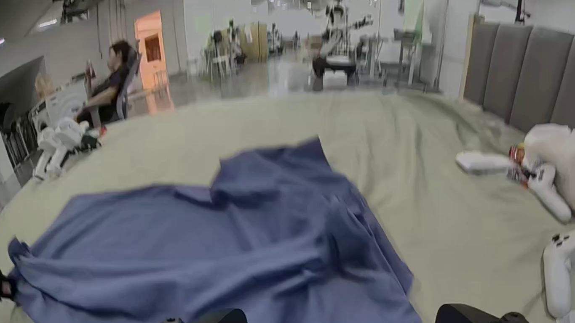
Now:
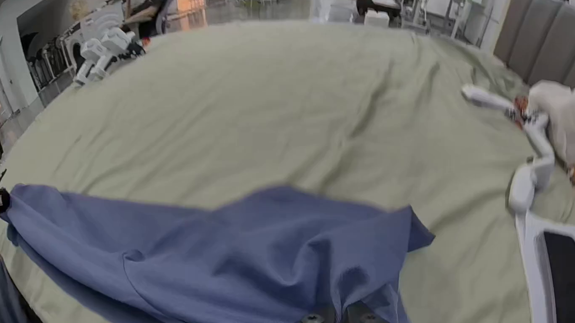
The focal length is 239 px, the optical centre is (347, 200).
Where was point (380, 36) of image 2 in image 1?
[347, 105]
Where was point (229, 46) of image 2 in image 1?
[183, 140]
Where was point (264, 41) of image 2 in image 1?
[221, 129]
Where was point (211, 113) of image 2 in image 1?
[163, 252]
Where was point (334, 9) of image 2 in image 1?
[292, 74]
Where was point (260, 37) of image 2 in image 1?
[217, 124]
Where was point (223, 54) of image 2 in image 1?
[176, 151]
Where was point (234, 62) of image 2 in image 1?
[187, 164]
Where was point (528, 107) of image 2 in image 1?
[526, 159]
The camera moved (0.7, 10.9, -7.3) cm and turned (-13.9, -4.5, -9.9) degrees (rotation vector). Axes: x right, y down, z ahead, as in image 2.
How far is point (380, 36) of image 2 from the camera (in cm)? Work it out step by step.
In image 1: (347, 105)
Lens distortion: too large to triangulate
Estimated depth ≈ 68.1 cm
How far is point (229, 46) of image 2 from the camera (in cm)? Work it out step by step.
In image 1: (183, 140)
Lens distortion: too large to triangulate
Estimated depth ≈ 55.3 cm
